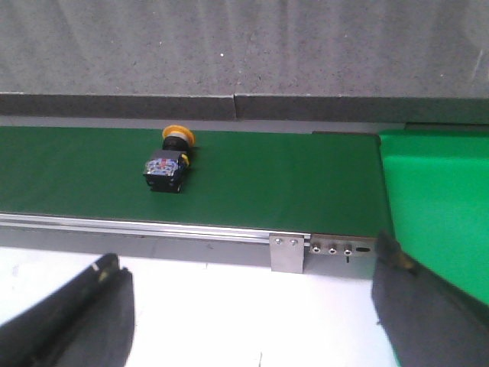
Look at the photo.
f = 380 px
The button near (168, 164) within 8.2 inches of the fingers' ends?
No.
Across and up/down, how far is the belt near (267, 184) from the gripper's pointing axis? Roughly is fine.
1 inch right; 3 inches down.
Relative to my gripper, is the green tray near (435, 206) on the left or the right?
Right.
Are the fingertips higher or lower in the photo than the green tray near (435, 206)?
In the photo, the fingertips appear lower than the green tray near (435, 206).
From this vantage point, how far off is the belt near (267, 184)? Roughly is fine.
About 16 inches.
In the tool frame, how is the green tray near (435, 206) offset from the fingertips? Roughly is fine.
9 inches right; 5 inches down; 12 inches forward.
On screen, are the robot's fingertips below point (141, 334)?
No.
